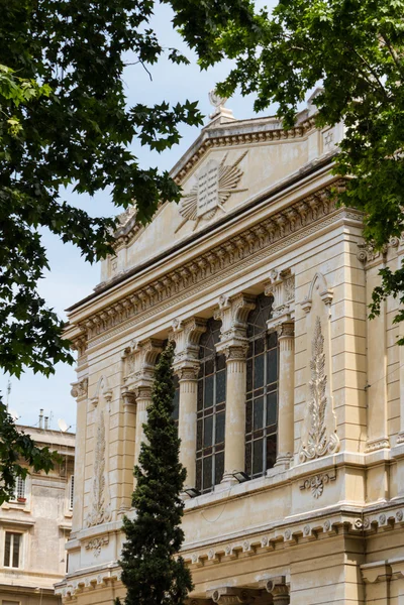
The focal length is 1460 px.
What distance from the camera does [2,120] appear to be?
20.4 metres

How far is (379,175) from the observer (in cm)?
2328

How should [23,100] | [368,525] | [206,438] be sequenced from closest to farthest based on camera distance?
[23,100], [368,525], [206,438]

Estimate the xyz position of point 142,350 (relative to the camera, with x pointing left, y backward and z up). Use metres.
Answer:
(1.75, -43.22, -1.42)

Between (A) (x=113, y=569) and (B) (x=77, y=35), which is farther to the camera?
(A) (x=113, y=569)

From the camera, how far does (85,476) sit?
1779 inches

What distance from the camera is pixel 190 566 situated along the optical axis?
37938 mm

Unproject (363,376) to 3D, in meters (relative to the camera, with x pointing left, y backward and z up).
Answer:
(-3.75, -33.88, -1.73)

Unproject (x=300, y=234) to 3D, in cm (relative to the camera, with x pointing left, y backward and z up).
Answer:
(-245, -3631, 170)

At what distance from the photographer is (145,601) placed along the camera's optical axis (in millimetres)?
31312

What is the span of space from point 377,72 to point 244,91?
7.93 feet

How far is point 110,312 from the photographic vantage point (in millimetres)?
44812

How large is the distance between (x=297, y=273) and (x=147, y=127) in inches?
548

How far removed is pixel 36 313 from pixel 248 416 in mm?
16940

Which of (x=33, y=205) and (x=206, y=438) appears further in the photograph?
(x=206, y=438)

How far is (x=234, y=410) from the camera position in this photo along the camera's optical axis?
125 feet

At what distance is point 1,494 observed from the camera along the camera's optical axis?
21297 millimetres

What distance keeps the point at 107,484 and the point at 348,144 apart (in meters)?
21.1

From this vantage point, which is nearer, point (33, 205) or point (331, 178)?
point (33, 205)

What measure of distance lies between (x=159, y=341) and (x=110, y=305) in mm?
2497

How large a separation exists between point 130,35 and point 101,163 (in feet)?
7.20

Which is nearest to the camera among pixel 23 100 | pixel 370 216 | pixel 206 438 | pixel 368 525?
pixel 23 100

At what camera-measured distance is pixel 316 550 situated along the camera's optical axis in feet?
109
